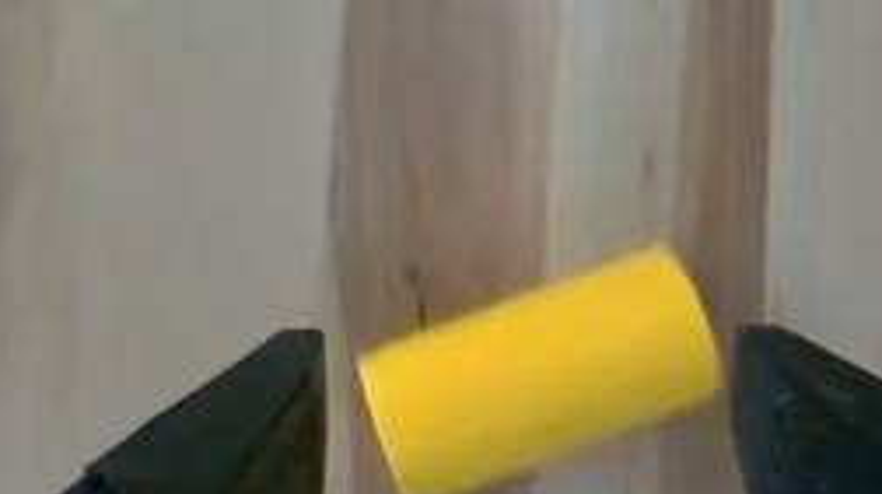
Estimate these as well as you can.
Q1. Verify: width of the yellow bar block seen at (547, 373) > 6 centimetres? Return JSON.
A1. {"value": false}

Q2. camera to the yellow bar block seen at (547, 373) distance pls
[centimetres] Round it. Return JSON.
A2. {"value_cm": 20}

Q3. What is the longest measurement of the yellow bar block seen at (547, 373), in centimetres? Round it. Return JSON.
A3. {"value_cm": 6}

